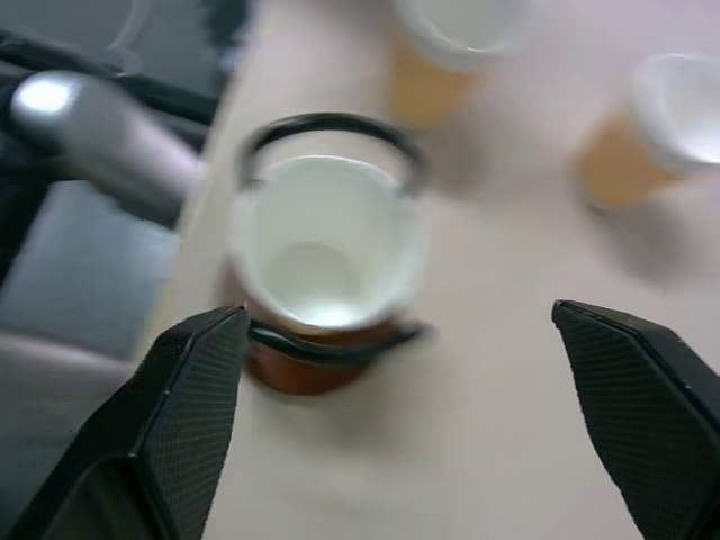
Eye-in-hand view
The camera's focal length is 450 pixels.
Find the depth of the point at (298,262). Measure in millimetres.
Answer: around 268 millimetres
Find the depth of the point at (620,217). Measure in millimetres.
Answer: around 324 millimetres
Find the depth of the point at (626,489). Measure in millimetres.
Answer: around 76 millimetres
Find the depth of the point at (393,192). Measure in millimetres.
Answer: around 192 millimetres
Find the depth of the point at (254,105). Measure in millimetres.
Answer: around 296 millimetres
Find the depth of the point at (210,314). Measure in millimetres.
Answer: around 92 millimetres
